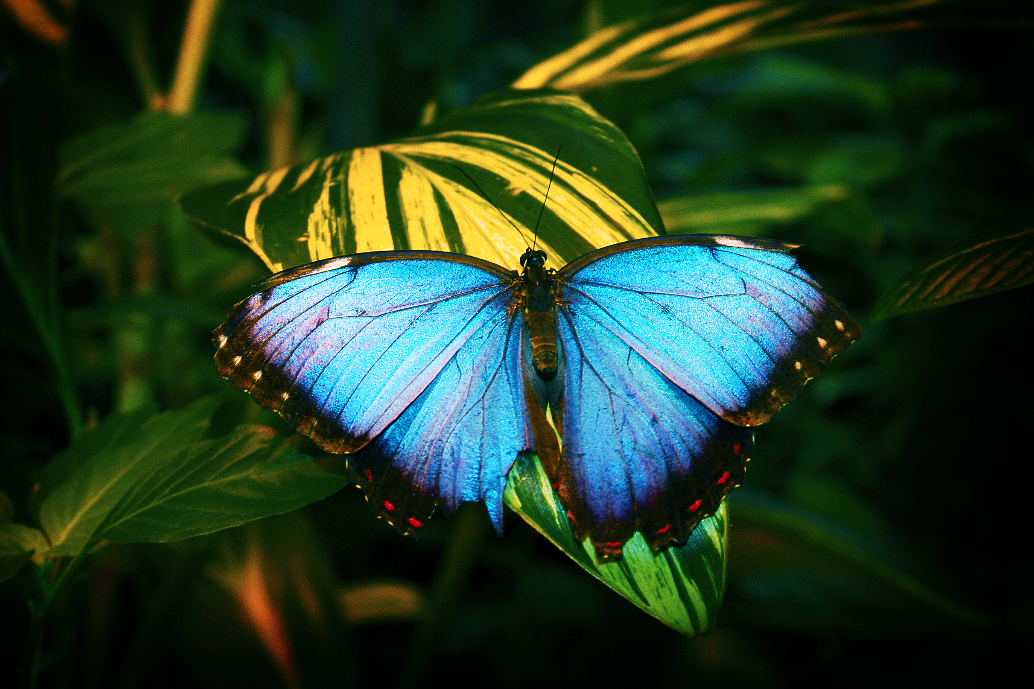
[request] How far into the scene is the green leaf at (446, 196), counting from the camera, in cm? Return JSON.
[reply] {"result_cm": 12.4}
